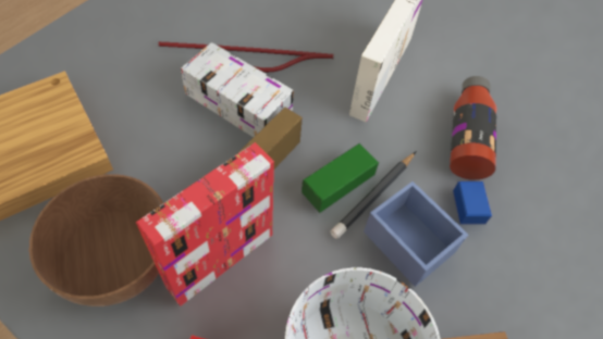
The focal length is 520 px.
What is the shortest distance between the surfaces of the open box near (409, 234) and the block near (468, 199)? 0.026 metres
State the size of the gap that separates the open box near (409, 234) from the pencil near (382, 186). 0.012 metres
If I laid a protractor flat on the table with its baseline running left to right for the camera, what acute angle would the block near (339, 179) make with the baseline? 38°
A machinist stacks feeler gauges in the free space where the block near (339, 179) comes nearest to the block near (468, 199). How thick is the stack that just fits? 0.080 metres
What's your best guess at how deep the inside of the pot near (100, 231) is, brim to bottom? 0.047 metres
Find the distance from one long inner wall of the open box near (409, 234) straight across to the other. 0.048 metres
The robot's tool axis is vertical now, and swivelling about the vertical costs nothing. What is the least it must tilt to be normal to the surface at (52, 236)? 75°
